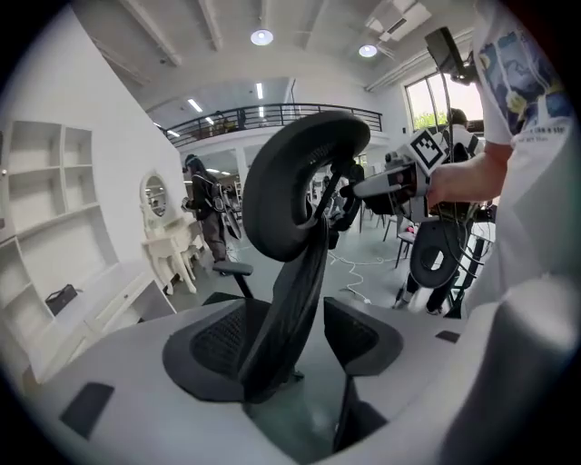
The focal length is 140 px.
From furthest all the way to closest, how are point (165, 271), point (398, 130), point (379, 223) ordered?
point (398, 130) > point (379, 223) > point (165, 271)

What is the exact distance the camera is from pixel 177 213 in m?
1.736

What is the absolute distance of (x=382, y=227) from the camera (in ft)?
8.407

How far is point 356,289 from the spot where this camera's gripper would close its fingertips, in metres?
1.429

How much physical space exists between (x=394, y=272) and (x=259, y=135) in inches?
170.19

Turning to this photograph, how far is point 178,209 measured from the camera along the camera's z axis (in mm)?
1782

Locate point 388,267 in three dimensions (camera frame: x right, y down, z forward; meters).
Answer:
(1.237, 0.448, 1.434)

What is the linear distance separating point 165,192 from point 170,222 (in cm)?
46.5

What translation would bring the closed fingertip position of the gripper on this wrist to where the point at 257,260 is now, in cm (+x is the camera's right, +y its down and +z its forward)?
(-49.0, 39.7, 195.3)

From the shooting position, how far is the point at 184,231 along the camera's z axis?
1418 mm

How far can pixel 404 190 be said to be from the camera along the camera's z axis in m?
0.192

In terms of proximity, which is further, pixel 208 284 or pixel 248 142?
pixel 248 142

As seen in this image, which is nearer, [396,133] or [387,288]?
[387,288]

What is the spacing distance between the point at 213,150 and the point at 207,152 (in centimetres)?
20.8

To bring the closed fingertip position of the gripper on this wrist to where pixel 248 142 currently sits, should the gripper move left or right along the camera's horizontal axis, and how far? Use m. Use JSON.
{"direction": "left", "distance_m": 1.153}

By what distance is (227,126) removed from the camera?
3477 millimetres

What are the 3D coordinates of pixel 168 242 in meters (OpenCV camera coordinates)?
(-1.263, 0.115, 1.164)

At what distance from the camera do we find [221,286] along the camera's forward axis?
4.981 feet

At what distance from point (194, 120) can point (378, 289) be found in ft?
19.552

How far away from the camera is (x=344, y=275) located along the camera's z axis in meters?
1.463

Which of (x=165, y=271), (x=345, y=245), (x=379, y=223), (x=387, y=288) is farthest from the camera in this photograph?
(x=379, y=223)

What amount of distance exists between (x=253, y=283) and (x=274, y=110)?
15.867 ft

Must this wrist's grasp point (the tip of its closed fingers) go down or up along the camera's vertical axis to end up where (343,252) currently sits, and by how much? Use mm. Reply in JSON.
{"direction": "down", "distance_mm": 259}

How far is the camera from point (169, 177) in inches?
64.03

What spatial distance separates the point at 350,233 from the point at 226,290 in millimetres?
2295

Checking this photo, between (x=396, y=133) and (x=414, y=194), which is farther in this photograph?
(x=396, y=133)

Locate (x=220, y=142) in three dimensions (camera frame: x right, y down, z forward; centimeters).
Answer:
(-197.0, -257.4, 329.5)
